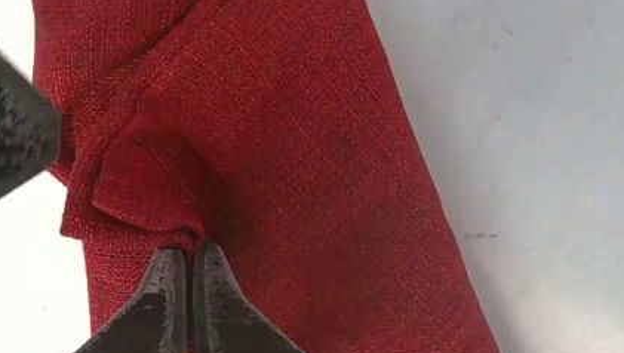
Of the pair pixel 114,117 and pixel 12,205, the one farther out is pixel 12,205.
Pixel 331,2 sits 13.5 cm from the camera.
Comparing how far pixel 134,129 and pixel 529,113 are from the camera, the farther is pixel 529,113.
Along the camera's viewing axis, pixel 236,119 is 13.8 cm out.
